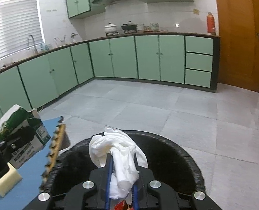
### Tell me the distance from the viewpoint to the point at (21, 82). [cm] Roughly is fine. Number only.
149

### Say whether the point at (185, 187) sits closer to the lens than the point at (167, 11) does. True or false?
True.

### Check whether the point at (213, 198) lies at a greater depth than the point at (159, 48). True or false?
False.

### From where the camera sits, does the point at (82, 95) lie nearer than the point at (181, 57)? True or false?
False.

